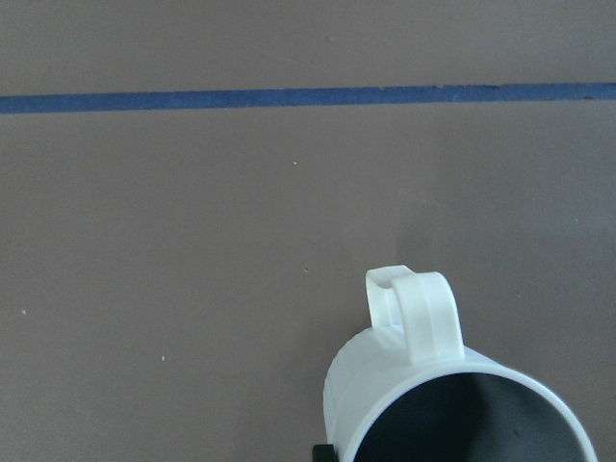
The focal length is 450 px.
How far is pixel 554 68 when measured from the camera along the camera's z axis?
0.258 meters

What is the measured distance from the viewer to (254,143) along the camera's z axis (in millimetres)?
251

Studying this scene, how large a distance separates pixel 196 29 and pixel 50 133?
9.9cm

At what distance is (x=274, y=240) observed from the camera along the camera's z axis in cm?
25.1

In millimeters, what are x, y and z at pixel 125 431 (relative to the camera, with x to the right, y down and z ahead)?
(-101, 109, 246)

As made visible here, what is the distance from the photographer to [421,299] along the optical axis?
0.576 ft

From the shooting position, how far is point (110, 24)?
9.75 inches

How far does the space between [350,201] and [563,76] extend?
0.472ft

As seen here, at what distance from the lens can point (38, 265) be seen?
245 millimetres

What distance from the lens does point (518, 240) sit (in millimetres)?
257

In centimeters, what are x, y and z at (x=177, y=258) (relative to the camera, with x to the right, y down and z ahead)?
(-7.2, 1.4, 24.8)

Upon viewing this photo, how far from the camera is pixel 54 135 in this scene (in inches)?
9.67

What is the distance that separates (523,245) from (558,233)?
2.2 cm

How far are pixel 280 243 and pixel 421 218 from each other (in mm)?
81

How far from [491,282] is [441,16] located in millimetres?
155

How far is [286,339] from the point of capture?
0.821 ft

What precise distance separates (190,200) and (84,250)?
6.4 centimetres

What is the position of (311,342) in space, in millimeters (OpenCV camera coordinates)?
(2, 61, 251)
